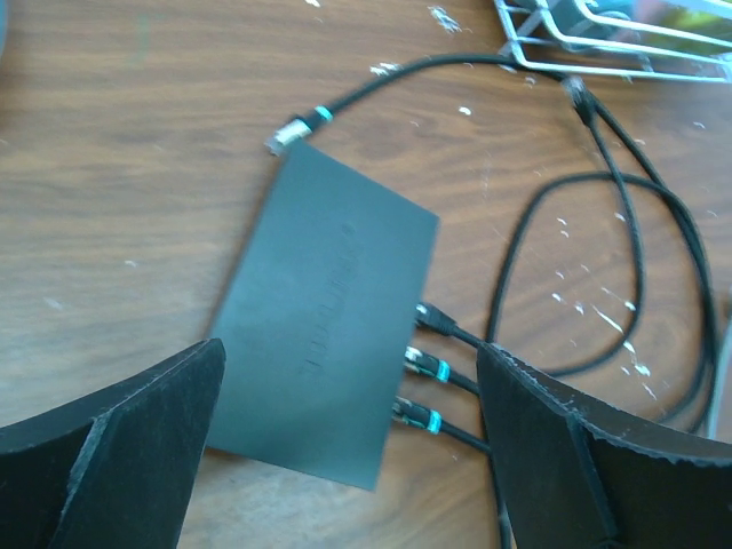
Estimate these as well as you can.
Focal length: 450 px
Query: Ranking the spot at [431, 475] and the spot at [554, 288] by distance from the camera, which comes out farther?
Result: The spot at [554, 288].
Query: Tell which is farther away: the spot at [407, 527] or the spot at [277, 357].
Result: The spot at [407, 527].
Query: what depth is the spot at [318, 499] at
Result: 22.5 centimetres.
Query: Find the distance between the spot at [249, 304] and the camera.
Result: 20.8 centimetres.
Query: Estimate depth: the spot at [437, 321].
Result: 26.5 centimetres.
